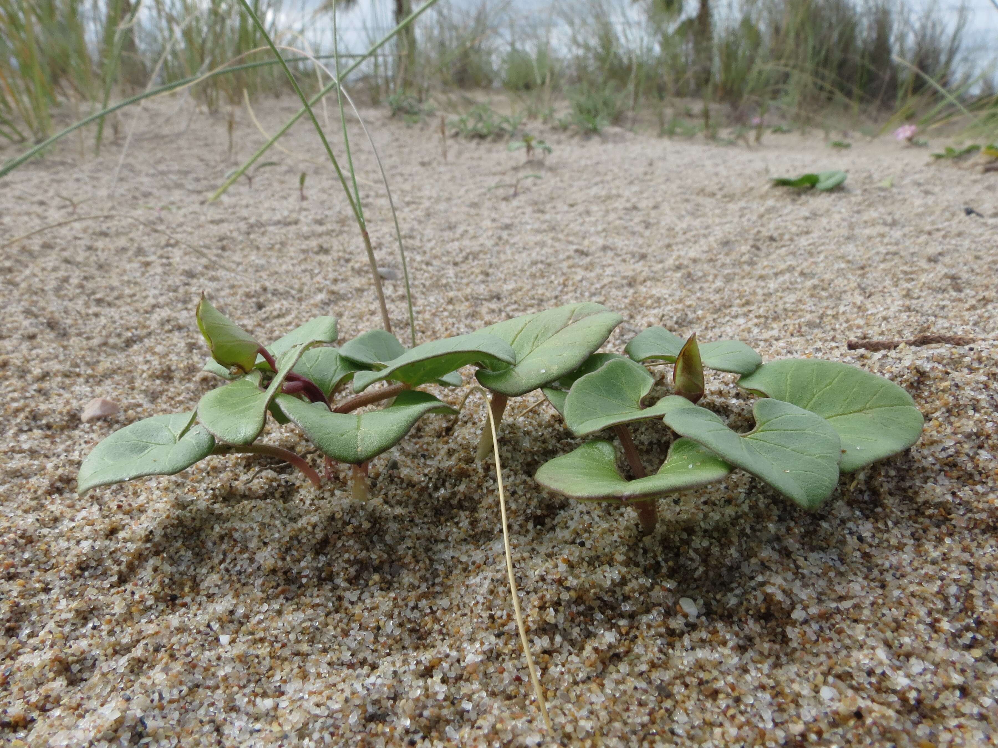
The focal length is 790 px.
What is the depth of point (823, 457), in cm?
11.3
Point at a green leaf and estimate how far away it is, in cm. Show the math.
Position in the image: (610, 483)
Opposite edges: (534, 477), (730, 469)
Size in pixels = √((730 - 534)² + (477 - 469)²) = 196 px
Physical size ≈ 2.9 cm
Depth = focal length · physical size / size in pixels = 790 · 2.9 / 196 = 11.7 cm
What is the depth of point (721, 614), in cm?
12.2
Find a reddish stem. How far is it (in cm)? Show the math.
Position in the image: (638, 473)
Opposite edges: (622, 425), (652, 532)
Size in pixels = √((652 - 622)² + (532 - 425)²) = 111 px
Physical size ≈ 1.9 cm
Depth = focal length · physical size / size in pixels = 790 · 1.9 / 111 = 13.5 cm
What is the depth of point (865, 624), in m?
0.12
